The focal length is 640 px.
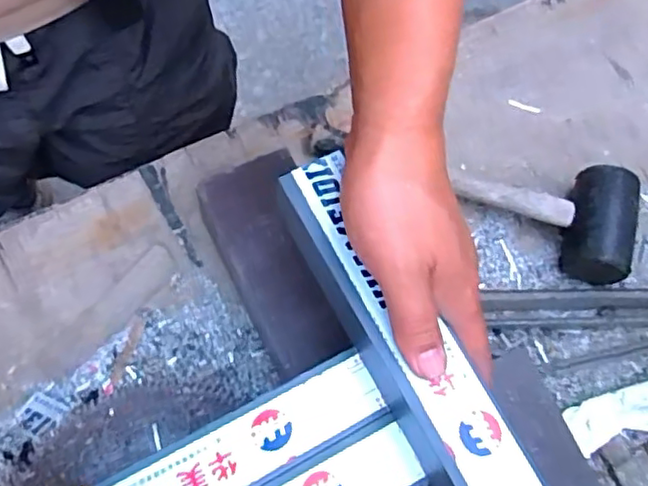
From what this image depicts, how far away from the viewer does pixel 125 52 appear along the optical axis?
576 mm

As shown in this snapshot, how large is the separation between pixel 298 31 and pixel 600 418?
1188 mm

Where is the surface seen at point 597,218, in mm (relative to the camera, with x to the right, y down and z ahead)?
(238, -21, 555)

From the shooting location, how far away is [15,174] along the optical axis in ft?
2.384

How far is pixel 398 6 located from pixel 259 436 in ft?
0.811

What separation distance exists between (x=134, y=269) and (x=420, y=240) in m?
0.312

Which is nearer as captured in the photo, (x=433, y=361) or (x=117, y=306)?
(x=433, y=361)

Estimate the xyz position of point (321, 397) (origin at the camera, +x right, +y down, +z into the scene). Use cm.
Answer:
(-0.1, 9.2, 38.4)

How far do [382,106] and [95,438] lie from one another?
14.13 inches

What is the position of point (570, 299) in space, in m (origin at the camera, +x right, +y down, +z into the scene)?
(0.229, 0.052, 0.592)

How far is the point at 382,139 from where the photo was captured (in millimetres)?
331

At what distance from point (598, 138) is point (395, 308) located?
42.0 centimetres

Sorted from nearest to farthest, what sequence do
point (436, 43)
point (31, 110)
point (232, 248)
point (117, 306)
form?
1. point (436, 43)
2. point (232, 248)
3. point (117, 306)
4. point (31, 110)

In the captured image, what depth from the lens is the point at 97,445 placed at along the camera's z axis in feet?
1.677

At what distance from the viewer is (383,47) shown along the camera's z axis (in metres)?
0.328

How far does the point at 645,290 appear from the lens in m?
0.598

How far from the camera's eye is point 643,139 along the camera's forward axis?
65.2cm

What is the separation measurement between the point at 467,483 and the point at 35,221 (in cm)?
41.2

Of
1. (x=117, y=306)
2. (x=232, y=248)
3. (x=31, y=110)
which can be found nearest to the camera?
(x=232, y=248)

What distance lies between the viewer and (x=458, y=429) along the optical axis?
0.344m

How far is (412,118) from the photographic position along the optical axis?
0.331 metres

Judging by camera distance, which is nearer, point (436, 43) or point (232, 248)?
point (436, 43)

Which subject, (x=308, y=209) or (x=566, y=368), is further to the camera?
(x=566, y=368)
